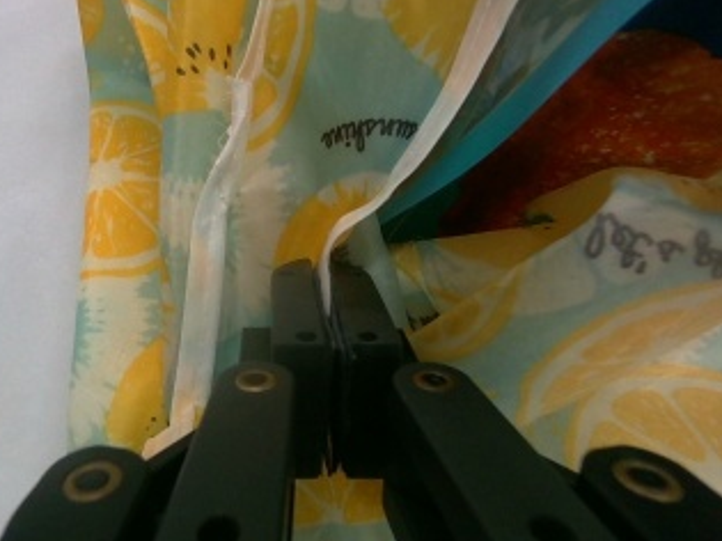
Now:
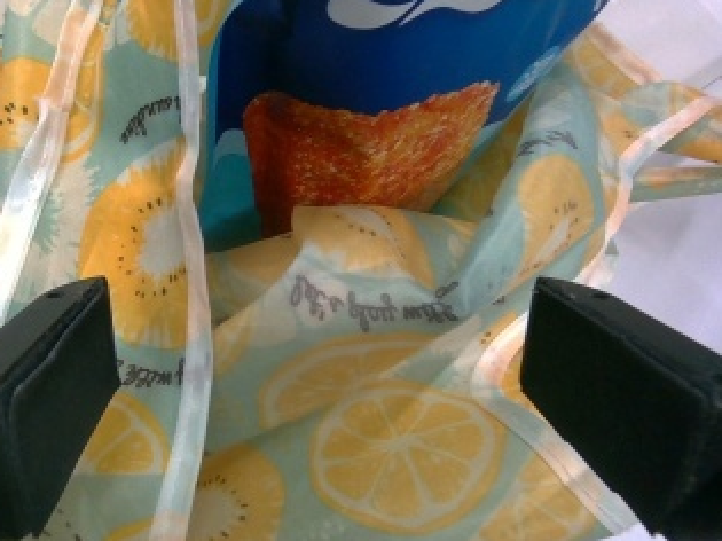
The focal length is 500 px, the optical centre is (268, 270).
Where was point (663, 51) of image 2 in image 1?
out of view
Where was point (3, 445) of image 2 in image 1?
on the gripper
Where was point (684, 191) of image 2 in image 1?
out of view
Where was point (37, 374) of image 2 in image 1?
on the gripper
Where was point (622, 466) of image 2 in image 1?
on the gripper
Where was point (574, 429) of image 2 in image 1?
on the gripper
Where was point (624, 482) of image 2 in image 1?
on the gripper
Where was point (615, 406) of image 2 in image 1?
on the gripper
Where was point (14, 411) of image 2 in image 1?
on the gripper
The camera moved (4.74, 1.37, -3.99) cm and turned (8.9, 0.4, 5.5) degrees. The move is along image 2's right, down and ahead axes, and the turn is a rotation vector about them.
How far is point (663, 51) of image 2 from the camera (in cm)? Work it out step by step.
Same point in image 1: out of view, so can't triangulate
Estimated depth ~ 33.5 cm
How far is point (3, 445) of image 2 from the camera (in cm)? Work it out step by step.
Same point in image 1: it moves with the camera, so can't triangulate
Estimated depth ~ 5.9 cm
